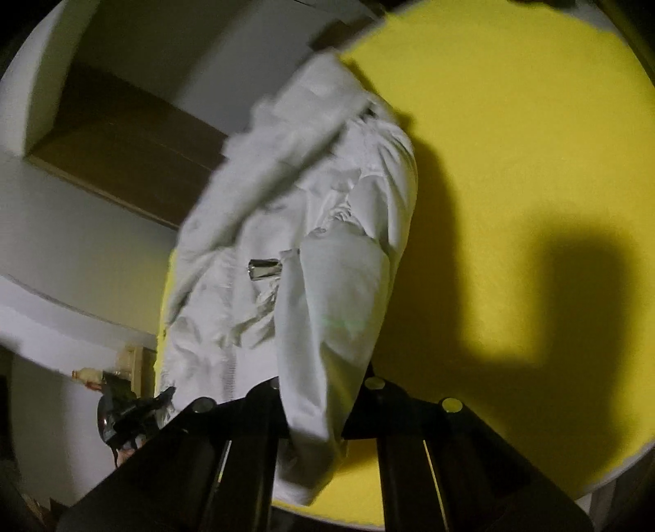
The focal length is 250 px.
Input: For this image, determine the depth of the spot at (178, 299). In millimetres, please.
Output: Close to 423mm.
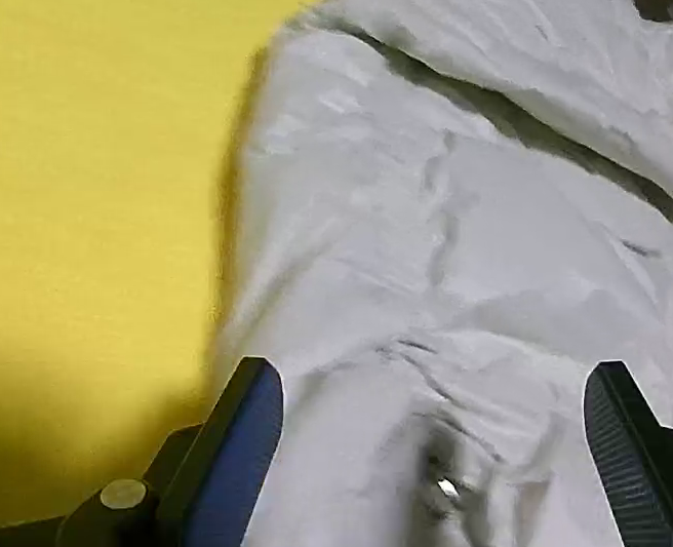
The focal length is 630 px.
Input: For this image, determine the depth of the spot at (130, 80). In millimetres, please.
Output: Close to 214mm.
